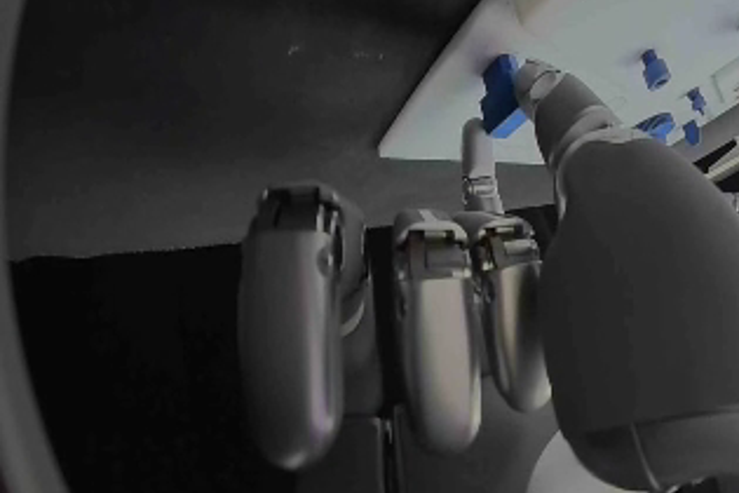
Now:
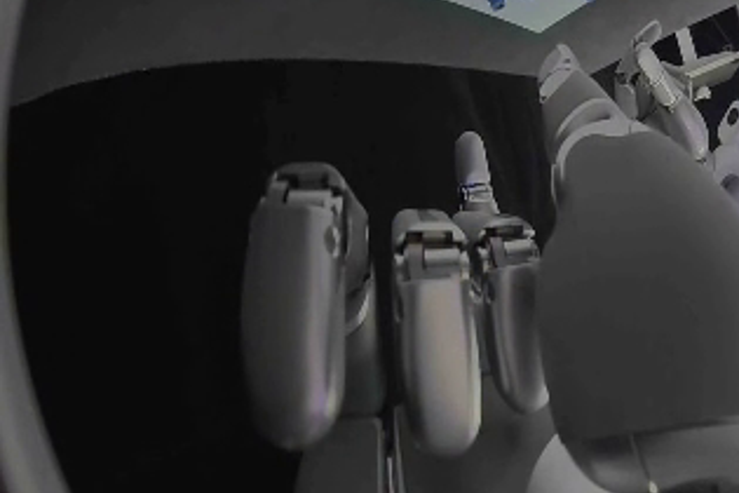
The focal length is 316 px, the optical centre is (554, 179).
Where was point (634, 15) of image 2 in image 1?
[716, 134]
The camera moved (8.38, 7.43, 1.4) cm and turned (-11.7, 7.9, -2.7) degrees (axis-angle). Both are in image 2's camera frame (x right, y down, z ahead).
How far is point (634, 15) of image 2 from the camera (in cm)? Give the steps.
Same point in image 1: (716, 134)
Lens distortion: too large to triangulate
Depth by eye ≈ 54.0 cm
